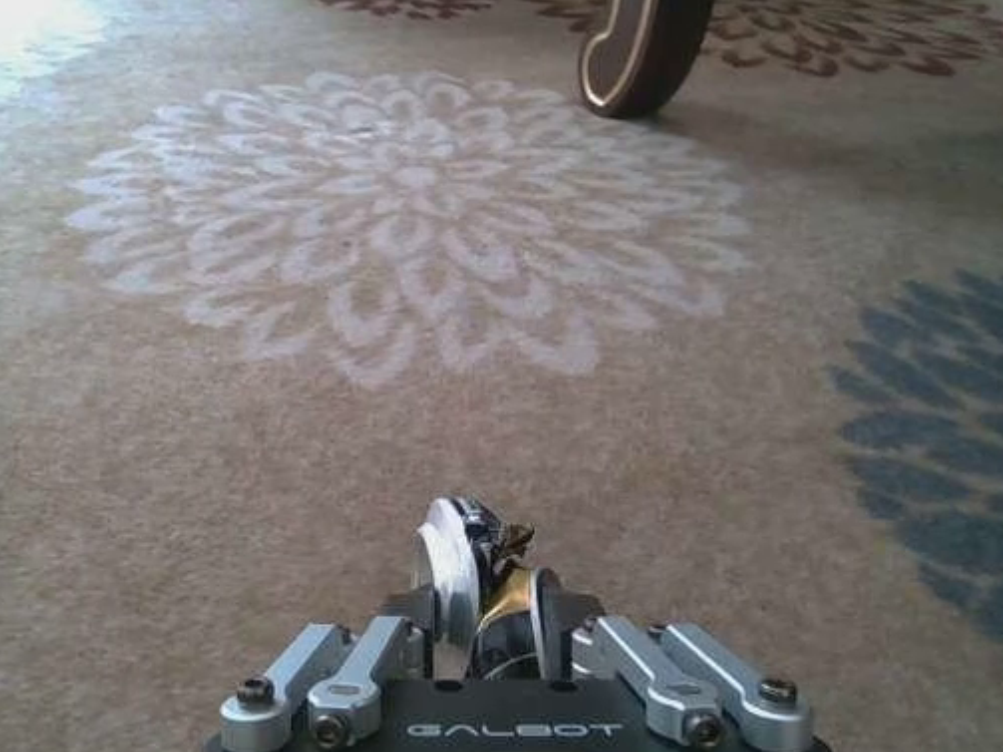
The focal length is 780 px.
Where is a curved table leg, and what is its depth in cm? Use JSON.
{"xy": [649, 30], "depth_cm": 56.0}
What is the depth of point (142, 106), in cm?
60.6
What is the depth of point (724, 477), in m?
0.323
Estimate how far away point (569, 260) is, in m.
0.451
